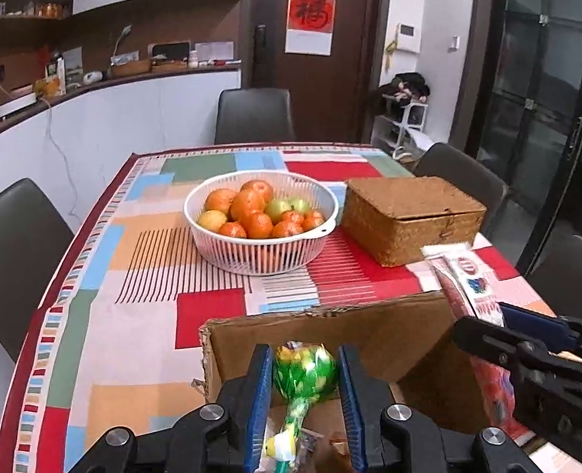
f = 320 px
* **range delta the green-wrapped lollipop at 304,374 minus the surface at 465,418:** -0.132 m
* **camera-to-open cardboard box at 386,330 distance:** 0.235 m
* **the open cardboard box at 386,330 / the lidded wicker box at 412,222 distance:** 0.269 m
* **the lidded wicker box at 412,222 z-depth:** 0.461 m
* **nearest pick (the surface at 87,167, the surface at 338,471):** the surface at 338,471
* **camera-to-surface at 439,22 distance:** 1.580 m
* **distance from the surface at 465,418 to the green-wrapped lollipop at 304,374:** 0.244 m
